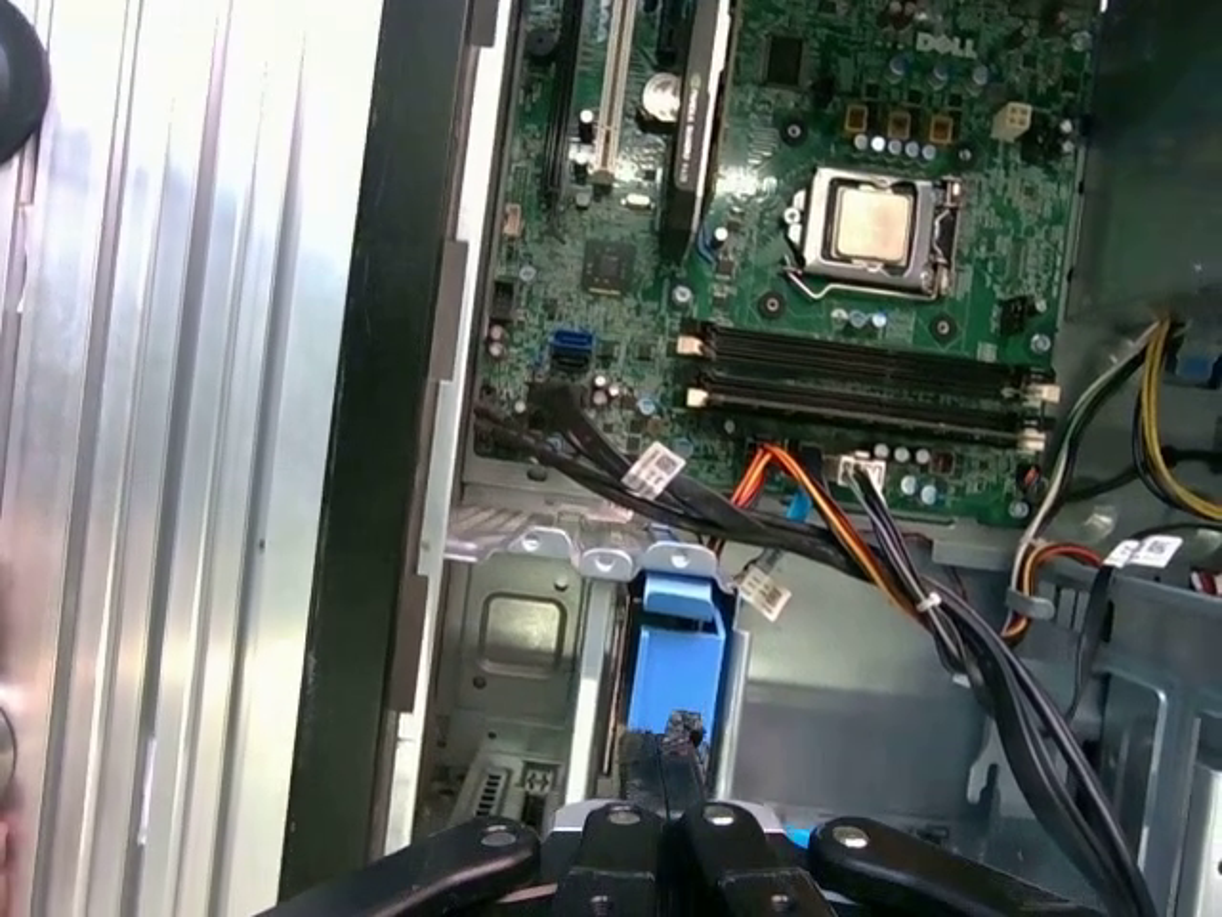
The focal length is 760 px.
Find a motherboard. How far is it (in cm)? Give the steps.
Pixel: (787, 218)
Edge pixels: (498, 202), (1069, 267)
Apparent span = √((1069 - 498)² + (267 - 202)²) = 575 px
True span ≈ 24.9 cm
Depth = focal length × true span / apparent span = 760 × 24.9 / 575 = 32.9 cm
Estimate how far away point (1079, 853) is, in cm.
22.0
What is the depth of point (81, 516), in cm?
33.5
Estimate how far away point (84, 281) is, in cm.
33.3
